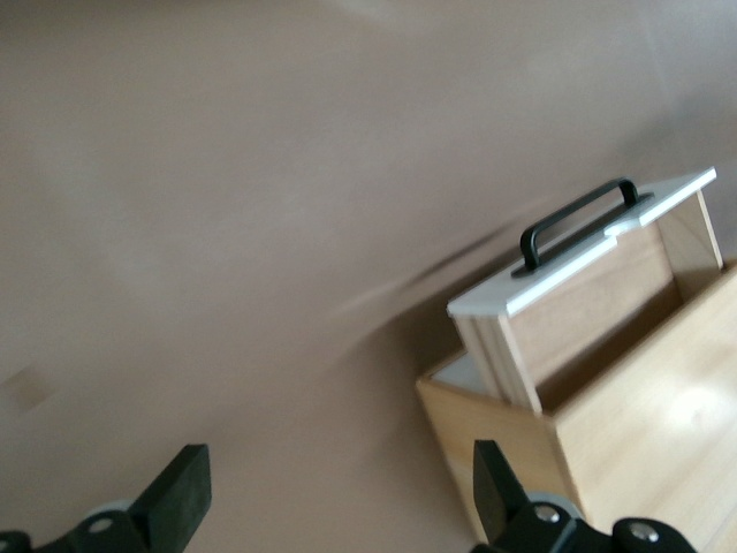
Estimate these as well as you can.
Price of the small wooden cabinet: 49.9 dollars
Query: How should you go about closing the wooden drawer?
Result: Push its front gently and evenly.
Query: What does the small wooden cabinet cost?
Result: 49.9 dollars
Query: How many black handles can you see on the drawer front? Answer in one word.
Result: One
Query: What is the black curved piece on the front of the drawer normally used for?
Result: It is a handle for pulling the drawer open or pushing it closed.
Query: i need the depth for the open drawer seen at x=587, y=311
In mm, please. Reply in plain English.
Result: That's 457 mm.
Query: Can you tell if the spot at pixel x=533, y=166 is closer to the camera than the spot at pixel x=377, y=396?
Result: No
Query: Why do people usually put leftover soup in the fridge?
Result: Keeping it cold slows the growth of bacteria, so it stays safe to eat for longer.
